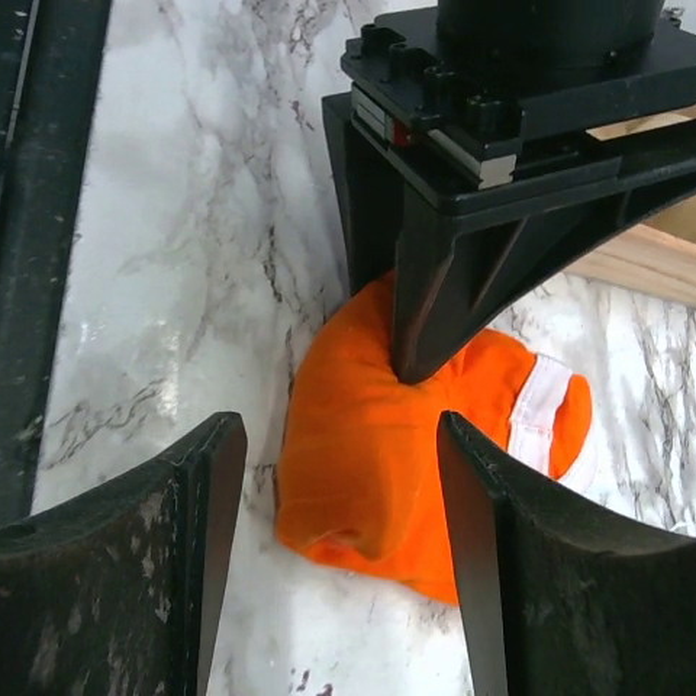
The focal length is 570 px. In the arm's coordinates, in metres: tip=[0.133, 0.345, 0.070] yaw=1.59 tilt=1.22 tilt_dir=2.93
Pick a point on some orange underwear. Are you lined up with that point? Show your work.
Orange underwear: pixel (366, 435)
Where the gripper would land if lowered vertically: (275, 446)
Gap right in the picture ≈ 0.020 m
Gap up in the picture ≈ 0.002 m
Picture right, in the arm's axes = (cos(yaw), sin(yaw)) = (cos(1.59), sin(1.59)) = (-0.019, 1.000)
Picture up, in the arm's axes = (-sin(yaw), cos(yaw)) = (-1.000, -0.019)
Move = gap right × picture right + gap up × picture up = 0.020 × (-0.019, 1.000) + 0.002 × (-1.000, -0.019) = (-0.002, 0.020) m
Target = tip + move = (0.133, 0.345) + (-0.002, 0.020) = (0.131, 0.365) m
Distance to move = √((-0.002)² + 0.020²) = 0.02010 m
Lined up (within 0.02 m)? 0.02010 ≥ 0.02, so no
